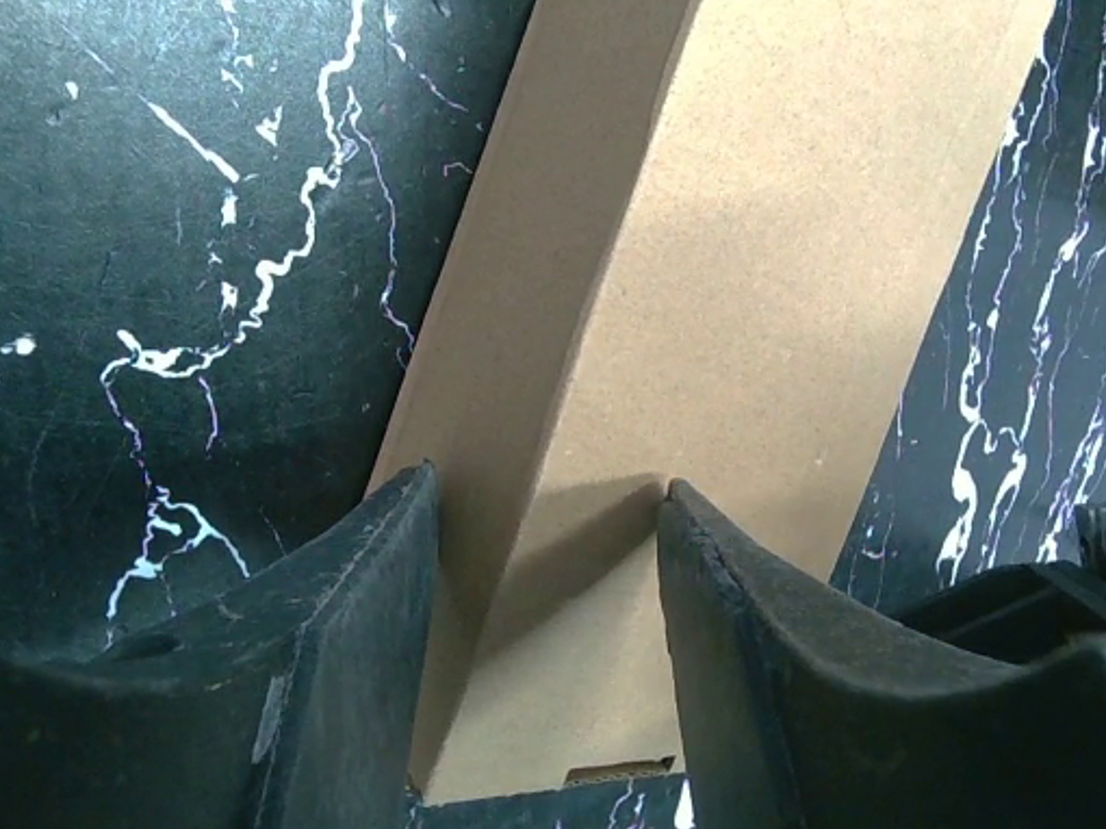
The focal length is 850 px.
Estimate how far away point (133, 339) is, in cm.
13.9
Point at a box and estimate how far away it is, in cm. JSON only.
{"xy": [770, 72], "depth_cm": 13.6}
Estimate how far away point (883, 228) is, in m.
0.165
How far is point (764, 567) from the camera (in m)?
0.099
